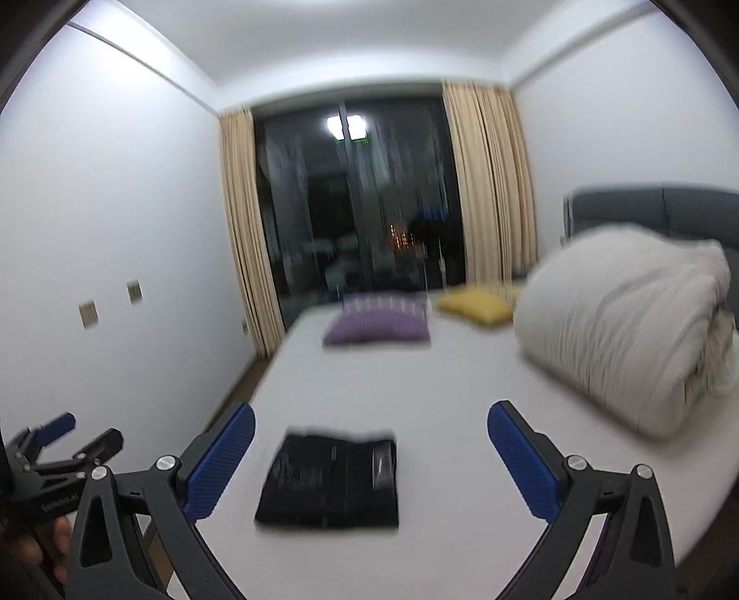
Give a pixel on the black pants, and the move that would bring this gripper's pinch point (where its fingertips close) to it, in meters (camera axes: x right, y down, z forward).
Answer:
(330, 483), offset (-0.069, 0.270, 0.339)

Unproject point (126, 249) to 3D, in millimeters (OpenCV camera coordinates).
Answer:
(-1323, -382, 1114)

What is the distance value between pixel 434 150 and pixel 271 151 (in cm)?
189.9

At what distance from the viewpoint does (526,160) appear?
280.5 centimetres

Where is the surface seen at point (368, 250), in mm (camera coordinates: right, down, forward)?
(18, -790, 3253)

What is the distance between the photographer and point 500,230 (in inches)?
119.34

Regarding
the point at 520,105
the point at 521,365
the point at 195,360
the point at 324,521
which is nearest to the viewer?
the point at 324,521

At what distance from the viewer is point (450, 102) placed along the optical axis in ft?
8.021

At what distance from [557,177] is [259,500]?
3.566m

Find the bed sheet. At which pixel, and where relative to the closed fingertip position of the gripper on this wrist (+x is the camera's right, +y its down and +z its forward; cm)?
[462, 379], offset (28.7, 14.6, 68.9)

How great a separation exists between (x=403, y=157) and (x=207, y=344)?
281.5 cm

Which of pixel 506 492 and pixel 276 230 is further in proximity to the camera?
pixel 276 230

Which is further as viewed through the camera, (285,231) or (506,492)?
(285,231)

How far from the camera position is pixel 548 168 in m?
2.449

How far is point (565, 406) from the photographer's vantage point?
58.4 centimetres

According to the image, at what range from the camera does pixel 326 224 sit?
123.20 inches

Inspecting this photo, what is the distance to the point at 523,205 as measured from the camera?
9.790ft

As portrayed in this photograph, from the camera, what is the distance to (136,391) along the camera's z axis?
1.096 meters

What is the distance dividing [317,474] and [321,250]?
299.8 centimetres
